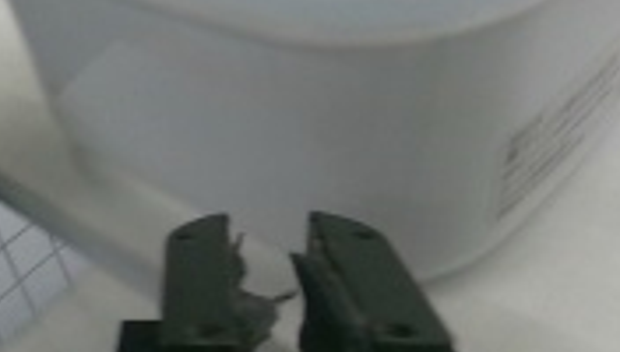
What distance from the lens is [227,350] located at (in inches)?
3.00

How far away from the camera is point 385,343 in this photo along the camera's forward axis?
0.250 ft

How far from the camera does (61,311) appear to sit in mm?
392

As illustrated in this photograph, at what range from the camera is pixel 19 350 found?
0.373 m
